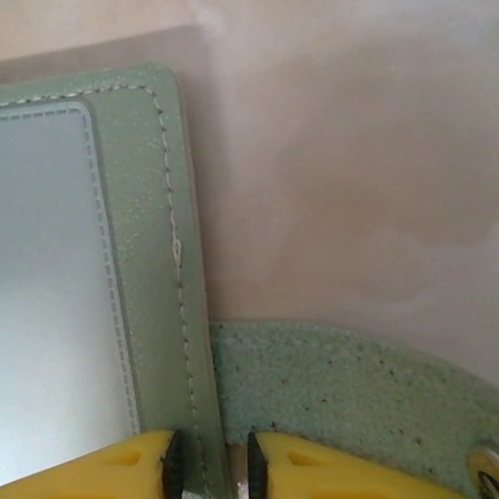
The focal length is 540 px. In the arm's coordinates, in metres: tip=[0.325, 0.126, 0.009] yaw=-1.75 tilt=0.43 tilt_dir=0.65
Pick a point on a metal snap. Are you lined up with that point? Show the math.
Metal snap: pixel (495, 473)
Spot straight below the gripper: (216, 456)
Offset right in the image ≈ 0.042 m
Offset up in the image ≈ 0.009 m (as if seen from straight overhead; perspective puts the point's pixel below the landing spot)
Image right, in the arm's axes = (cos(yaw), sin(yaw)) = (cos(-1.75), sin(-1.75)) = (-0.178, -0.984)
Image up, in the arm's axes = (-sin(yaw), cos(yaw)) = (0.984, -0.178)
Move = offset right × image right + offset up × image up = 0.042 × (-0.178, -0.984) + 0.009 × (0.984, -0.178) = (0.001, -0.043) m
Target = tip + move = (0.325, 0.126) + (0.001, -0.043) = (0.326, 0.083) m
Distance to move = √(0.001² + (-0.043)²) = 0.043 m
Lined up (within 0.02 m)? 0.043 ≥ 0.02, so no
